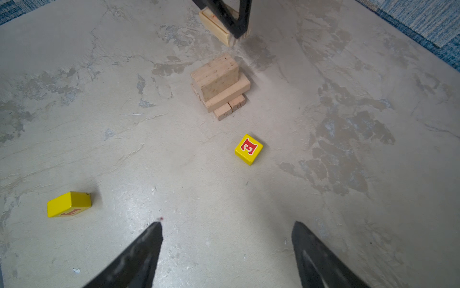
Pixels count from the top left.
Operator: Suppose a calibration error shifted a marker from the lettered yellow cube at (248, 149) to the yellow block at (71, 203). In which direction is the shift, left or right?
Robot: Left
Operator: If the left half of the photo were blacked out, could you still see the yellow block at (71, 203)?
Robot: No
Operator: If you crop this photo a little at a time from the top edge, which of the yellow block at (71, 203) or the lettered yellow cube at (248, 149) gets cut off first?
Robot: The lettered yellow cube
